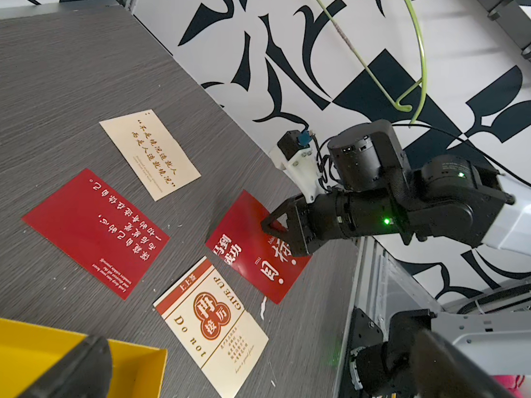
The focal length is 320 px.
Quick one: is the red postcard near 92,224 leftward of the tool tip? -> Yes.
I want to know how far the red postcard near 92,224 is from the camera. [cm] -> About 39.8 cm.
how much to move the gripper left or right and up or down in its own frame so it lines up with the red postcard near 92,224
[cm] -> Left by 20.3 cm, then down by 14.7 cm.
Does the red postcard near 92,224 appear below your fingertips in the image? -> No.
